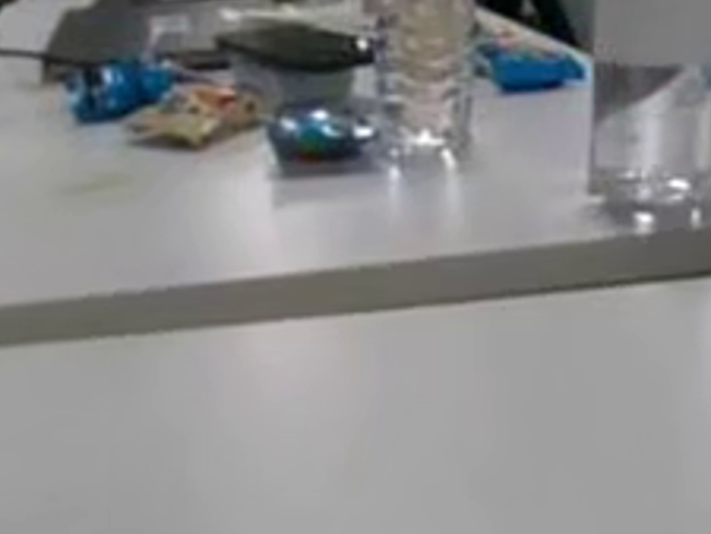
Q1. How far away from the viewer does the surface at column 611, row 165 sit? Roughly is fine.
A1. 545 mm.

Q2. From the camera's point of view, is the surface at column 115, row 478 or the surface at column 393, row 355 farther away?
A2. The surface at column 393, row 355.

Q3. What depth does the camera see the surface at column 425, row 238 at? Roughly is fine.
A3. 508 mm.

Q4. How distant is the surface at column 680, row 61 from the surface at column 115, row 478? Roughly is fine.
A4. 338 mm.

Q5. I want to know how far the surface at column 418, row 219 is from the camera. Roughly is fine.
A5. 534 mm.

